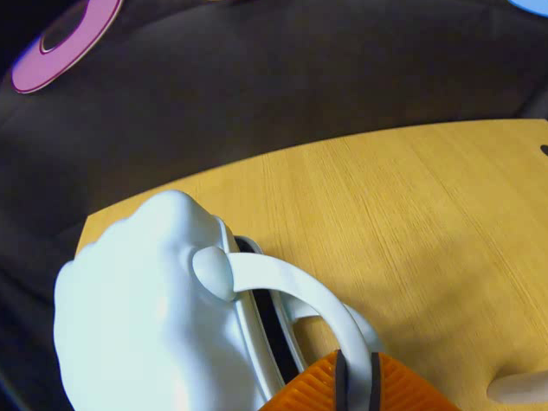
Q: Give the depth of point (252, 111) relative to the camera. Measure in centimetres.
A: The depth is 41.7 centimetres.
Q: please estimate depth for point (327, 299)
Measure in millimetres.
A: The camera is 133 millimetres from point (327, 299).
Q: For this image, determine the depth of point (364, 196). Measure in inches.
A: Roughly 14.8 inches.
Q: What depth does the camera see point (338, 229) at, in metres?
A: The depth is 0.345 metres.
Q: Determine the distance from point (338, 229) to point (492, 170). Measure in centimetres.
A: Just about 29.7 centimetres.
